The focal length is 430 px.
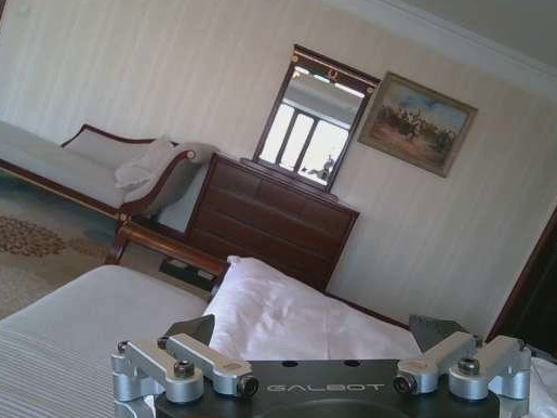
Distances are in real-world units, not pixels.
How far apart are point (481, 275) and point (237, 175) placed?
2237 millimetres

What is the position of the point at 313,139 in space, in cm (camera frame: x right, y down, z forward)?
(28.2, -56.7, 349.5)

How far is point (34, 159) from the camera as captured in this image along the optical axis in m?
2.932

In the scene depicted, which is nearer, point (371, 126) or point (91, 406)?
point (91, 406)

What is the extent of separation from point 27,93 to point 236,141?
1.749m

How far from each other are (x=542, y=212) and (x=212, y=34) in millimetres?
3073

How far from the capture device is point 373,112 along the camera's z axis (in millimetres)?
3463

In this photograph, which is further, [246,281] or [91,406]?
[246,281]

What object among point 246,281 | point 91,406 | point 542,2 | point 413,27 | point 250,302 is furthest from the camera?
point 413,27

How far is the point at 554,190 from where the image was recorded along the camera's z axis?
3.458 metres

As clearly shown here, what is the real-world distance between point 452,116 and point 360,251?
4.367 feet

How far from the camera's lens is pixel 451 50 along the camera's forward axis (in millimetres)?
3376

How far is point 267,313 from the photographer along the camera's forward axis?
4.301 feet

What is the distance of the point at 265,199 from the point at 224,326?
203.6 centimetres

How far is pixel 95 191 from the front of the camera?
2.927 metres

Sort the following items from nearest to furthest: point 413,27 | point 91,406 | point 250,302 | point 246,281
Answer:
1. point 91,406
2. point 250,302
3. point 246,281
4. point 413,27

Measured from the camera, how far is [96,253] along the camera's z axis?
2.762 metres

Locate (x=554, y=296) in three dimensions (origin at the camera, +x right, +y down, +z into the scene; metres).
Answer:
(2.192, 0.692, 3.290)

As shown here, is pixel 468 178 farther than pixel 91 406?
Yes

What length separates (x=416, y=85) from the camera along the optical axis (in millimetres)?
3417

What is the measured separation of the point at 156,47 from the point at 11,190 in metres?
1.558

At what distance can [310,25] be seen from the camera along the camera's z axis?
11.179 feet

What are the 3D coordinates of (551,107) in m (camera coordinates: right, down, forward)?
(2.192, -0.814, 3.385)
